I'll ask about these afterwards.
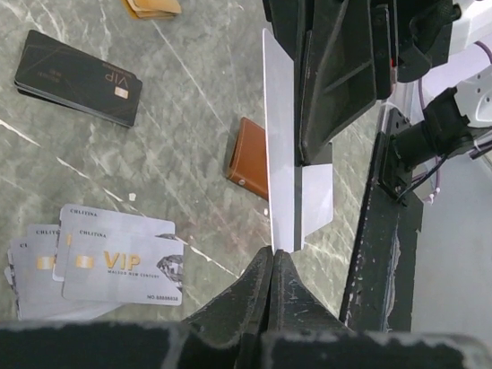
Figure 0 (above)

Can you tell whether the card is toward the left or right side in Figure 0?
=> Left.
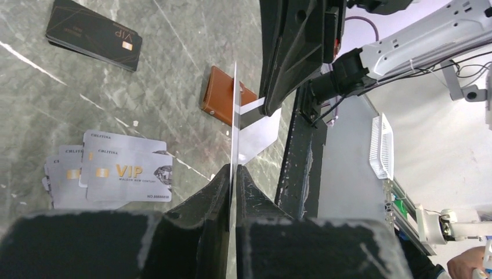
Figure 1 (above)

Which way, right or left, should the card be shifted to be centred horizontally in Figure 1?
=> Right.
